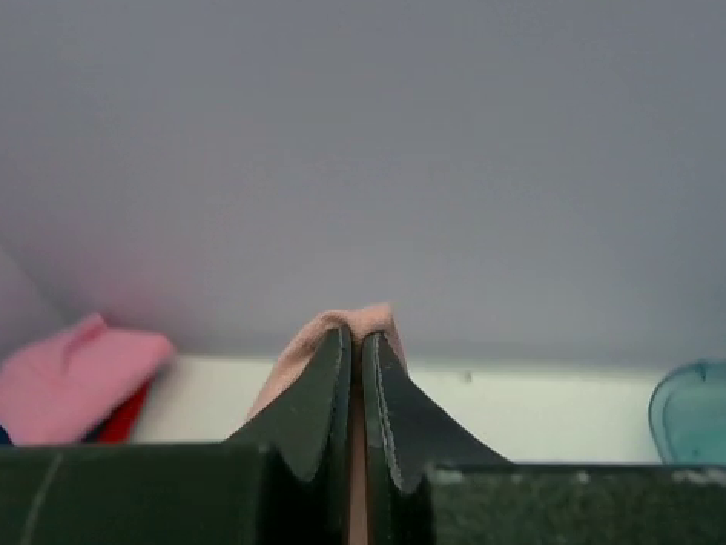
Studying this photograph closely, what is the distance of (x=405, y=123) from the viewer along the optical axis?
0.57m

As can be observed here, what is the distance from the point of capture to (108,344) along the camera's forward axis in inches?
34.29

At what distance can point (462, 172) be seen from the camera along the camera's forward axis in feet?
1.97

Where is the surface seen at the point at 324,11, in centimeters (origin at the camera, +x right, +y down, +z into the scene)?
(-3.2, -21.9, 50.3)

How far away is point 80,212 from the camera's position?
77.8 cm

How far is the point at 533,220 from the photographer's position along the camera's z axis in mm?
628

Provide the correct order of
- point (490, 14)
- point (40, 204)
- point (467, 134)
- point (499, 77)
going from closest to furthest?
point (490, 14) < point (499, 77) < point (467, 134) < point (40, 204)

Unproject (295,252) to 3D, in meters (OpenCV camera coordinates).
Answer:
(-0.083, -0.025, 0.746)

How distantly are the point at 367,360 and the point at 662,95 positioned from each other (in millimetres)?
480

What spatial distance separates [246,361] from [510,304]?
401mm

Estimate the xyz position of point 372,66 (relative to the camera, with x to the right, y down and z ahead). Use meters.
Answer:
(0.008, -0.182, 0.533)

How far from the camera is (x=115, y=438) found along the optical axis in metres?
0.85

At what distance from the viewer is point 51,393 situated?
2.635 feet

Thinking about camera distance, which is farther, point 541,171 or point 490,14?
point 541,171

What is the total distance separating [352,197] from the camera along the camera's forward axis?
2.155ft

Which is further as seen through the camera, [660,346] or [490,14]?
[660,346]

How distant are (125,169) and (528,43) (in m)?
0.47

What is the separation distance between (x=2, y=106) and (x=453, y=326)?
0.59 metres

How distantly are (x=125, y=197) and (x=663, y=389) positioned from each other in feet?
2.16

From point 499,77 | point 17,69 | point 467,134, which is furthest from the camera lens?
point 17,69

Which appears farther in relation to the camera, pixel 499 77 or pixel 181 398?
pixel 181 398

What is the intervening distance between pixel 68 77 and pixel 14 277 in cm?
45.6

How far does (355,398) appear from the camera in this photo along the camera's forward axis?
105 mm
